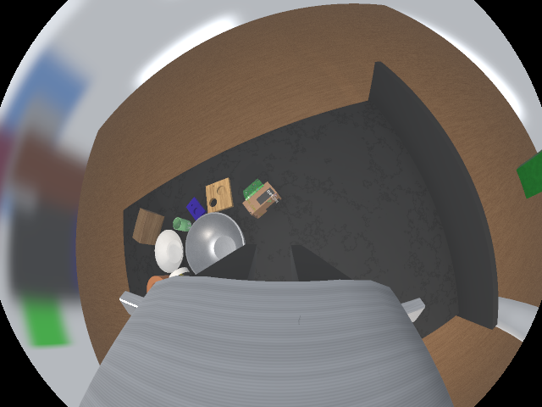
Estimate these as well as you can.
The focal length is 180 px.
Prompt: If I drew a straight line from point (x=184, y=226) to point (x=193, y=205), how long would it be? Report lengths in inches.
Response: 2.6 inches

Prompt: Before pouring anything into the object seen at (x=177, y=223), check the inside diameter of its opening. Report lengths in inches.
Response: 1.2 inches

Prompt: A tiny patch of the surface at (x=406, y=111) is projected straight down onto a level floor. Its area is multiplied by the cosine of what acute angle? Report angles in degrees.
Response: 90°

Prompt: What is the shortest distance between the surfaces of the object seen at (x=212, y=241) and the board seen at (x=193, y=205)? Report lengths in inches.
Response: 2.0 inches

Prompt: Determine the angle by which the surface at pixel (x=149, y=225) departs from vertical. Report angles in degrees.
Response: 0°

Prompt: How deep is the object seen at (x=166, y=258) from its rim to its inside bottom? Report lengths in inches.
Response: 1.0 inches

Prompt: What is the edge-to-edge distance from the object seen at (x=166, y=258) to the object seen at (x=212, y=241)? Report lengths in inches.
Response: 1.7 inches

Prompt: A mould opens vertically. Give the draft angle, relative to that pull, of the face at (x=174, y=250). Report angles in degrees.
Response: 90°

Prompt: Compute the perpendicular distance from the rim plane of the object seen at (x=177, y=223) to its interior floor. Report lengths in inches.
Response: 1.4 inches

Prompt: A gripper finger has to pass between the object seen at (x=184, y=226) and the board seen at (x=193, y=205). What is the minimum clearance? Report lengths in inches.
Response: 0.7 inches

